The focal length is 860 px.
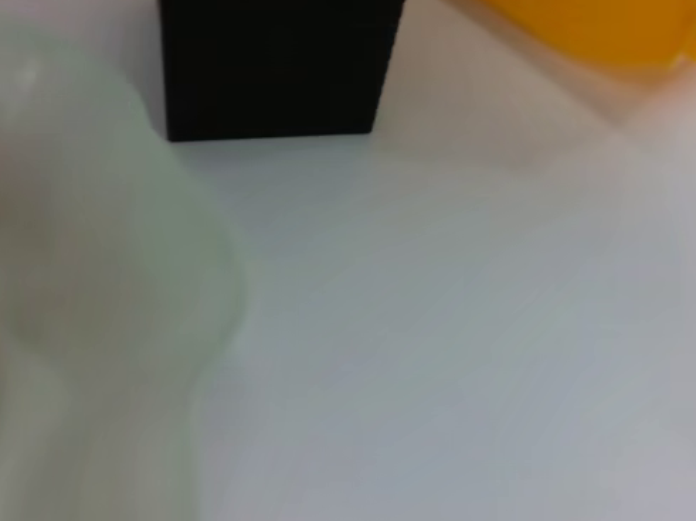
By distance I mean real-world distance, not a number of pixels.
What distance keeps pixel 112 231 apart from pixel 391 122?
0.403 ft

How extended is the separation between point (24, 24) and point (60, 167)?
4.1 cm

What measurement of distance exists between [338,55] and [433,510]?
138 millimetres

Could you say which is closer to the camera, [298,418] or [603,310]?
[298,418]

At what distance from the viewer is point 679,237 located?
302mm

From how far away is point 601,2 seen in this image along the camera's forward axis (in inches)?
11.80

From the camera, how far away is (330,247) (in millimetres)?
279

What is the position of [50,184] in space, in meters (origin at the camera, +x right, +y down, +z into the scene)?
(-0.083, -0.021, 0.238)

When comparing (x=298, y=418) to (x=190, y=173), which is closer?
(x=298, y=418)

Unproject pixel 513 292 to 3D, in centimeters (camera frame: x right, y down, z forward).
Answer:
(5.3, 1.0, 28.0)

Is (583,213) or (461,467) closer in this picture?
(461,467)

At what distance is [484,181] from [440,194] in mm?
17

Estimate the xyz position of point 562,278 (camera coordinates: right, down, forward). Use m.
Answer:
(0.069, 0.006, 0.286)

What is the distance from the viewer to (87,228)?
23.1cm

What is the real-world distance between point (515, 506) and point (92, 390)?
4.69 inches

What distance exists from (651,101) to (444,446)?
16.6cm

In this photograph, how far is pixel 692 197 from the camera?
312 millimetres

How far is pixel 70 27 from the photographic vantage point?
1.023 ft

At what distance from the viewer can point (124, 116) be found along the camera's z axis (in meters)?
0.225

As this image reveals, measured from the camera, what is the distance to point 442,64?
0.329 m

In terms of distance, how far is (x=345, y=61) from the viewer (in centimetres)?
27.2
